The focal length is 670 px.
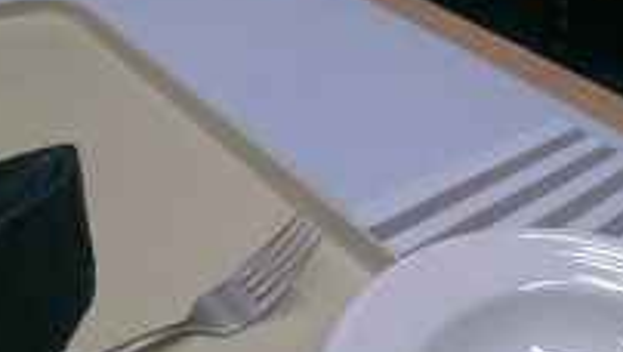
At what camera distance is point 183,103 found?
0.40 metres

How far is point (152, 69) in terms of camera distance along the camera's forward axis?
0.42 metres

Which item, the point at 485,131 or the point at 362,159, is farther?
the point at 485,131

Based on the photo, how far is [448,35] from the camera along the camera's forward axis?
1.906ft

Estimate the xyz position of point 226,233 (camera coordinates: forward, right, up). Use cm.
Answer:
(31.9, -3.9, -2.6)

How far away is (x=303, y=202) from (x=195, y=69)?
0.539 feet

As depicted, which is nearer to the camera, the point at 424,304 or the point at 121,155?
the point at 424,304

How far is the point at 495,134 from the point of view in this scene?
16.69 inches

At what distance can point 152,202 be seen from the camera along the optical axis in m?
0.33

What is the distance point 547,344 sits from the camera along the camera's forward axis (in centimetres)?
26.3

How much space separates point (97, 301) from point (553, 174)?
26.1 cm

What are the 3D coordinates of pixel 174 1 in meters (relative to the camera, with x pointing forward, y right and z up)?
(0.548, -0.112, 0.143)

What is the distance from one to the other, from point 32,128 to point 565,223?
29.2cm

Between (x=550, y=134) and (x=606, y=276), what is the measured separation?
0.563ft

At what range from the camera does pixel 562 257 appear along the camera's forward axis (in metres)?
0.28

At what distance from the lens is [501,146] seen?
410 mm

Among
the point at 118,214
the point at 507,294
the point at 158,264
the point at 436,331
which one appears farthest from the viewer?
the point at 118,214

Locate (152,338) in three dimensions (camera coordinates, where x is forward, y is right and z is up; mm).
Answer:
(262, -59, -60)

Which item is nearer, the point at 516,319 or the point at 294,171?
the point at 516,319

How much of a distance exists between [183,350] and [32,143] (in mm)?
163

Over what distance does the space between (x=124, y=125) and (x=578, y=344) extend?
26.1cm

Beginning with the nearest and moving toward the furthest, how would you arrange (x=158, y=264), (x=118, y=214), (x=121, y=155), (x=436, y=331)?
(x=436, y=331), (x=158, y=264), (x=118, y=214), (x=121, y=155)

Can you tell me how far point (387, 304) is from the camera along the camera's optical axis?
248 millimetres
